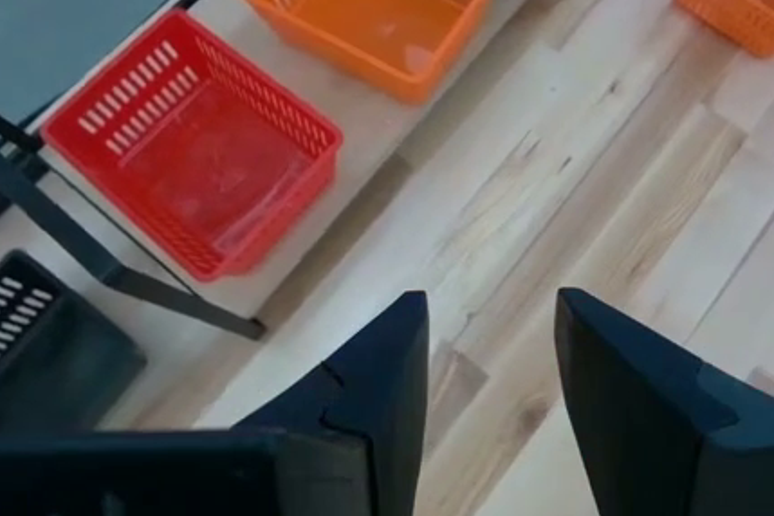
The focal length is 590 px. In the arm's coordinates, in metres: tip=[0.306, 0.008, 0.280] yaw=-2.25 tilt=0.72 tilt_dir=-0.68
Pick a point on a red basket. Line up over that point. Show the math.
Red basket: pixel (204, 148)
Where the gripper would land: (457, 404)
Error right in the image ≈ -0.171 m
Error up in the image ≈ 0.166 m
Image right, in the arm's axes = (cos(yaw), sin(yaw)) = (cos(-2.25), sin(-2.25)) = (-0.628, -0.778)
Image up, in the arm's axes = (-sin(yaw), cos(yaw)) = (0.778, -0.628)
Move = error right * image right + error up * image up = -0.171 * (-0.628, -0.778) + 0.166 * (0.778, -0.628) = (0.237, 0.029) m
Goal = tip + move = (0.306, 0.008) + (0.237, 0.029) = (0.543, 0.037) m
Distance to move = sqrt(0.237^2 + 0.029^2) = 0.239 m
Lined up before the move (within 0.02 m)? 0.239 >= 0.02, so no
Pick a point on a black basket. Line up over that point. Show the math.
Black basket: pixel (24, 368)
Where the gripper would land: (457, 404)
Error right in the image ≈ -0.299 m
Error up in the image ≈ 0.025 m
Image right, in the arm's axes = (cos(yaw), sin(yaw)) = (cos(-2.25), sin(-2.25)) = (-0.628, -0.778)
Image up, in the arm's axes = (-sin(yaw), cos(yaw)) = (0.778, -0.628)
Move = error right * image right + error up * image up = -0.299 * (-0.628, -0.778) + 0.025 * (0.778, -0.628) = (0.207, 0.217) m
Goal = tip + move = (0.306, 0.008) + (0.207, 0.217) = (0.513, 0.225) m
Distance to move = sqrt(0.207^2 + 0.217^2) = 0.300 m
Lined up before the move (within 0.02 m)? 0.300 >= 0.02, so no
